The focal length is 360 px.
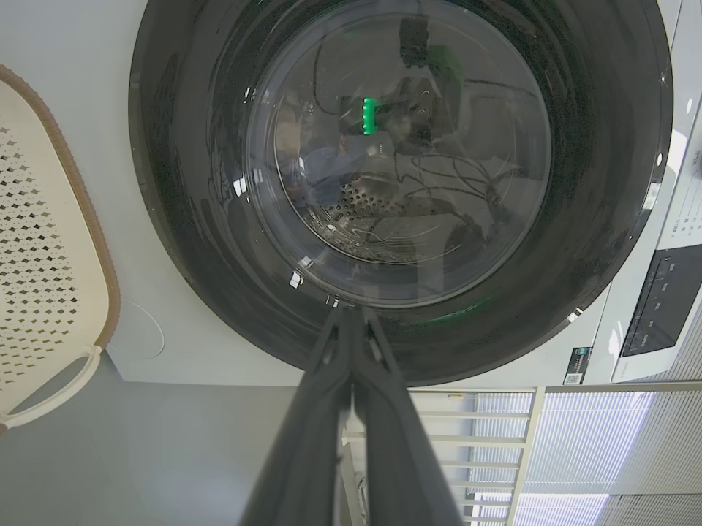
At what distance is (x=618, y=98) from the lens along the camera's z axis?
26.2 cm

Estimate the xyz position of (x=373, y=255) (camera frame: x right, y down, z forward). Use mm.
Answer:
(24, -8, 393)

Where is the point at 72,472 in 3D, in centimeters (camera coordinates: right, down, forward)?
(-37.9, 28.5, 47.9)

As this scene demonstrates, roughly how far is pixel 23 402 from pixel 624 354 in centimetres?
62.0

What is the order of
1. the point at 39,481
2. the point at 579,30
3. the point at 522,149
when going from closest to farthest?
the point at 579,30 < the point at 522,149 < the point at 39,481

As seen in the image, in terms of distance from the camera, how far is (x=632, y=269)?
35.4 centimetres

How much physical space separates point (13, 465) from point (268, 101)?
502 mm

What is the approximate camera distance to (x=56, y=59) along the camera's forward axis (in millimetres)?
324

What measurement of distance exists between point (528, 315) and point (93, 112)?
0.476 metres

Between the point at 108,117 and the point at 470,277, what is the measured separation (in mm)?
396

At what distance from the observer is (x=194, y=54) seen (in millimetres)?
280

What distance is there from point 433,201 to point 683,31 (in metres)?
0.235

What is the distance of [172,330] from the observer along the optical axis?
0.476 meters

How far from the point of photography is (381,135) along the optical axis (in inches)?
13.38

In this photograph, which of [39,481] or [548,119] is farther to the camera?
[39,481]

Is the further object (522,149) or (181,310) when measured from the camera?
(181,310)

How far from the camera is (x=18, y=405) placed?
305mm

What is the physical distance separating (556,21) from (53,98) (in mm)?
459

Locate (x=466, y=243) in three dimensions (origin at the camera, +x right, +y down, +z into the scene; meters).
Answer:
(0.120, -0.020, 0.368)

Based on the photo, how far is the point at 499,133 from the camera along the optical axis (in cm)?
32.1

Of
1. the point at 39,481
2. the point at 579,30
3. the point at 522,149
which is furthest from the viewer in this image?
the point at 39,481

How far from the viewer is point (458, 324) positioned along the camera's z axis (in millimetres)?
377

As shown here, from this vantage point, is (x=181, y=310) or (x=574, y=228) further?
(x=181, y=310)
